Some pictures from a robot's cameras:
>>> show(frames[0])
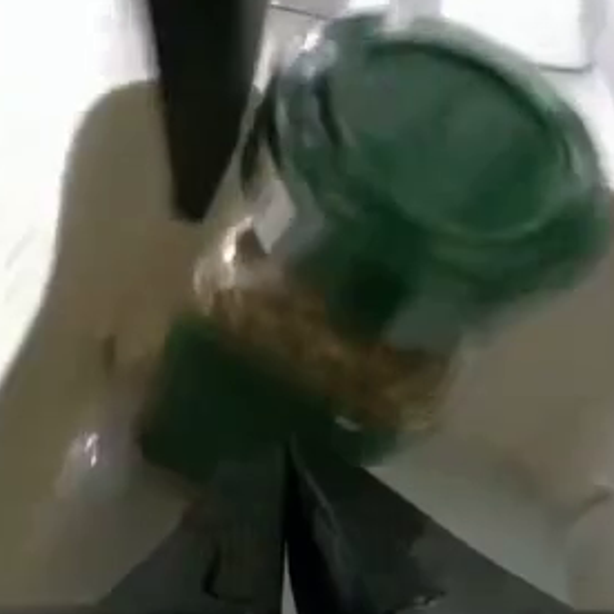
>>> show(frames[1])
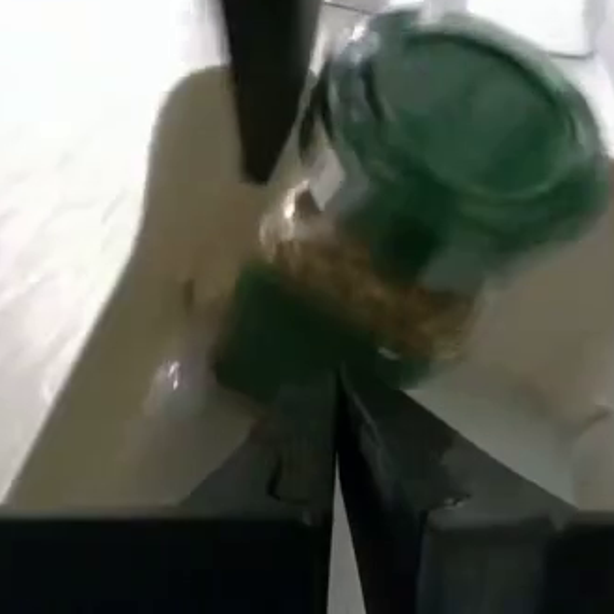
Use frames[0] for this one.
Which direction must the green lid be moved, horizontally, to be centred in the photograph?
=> Left.
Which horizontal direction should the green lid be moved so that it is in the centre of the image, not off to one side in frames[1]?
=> Left.
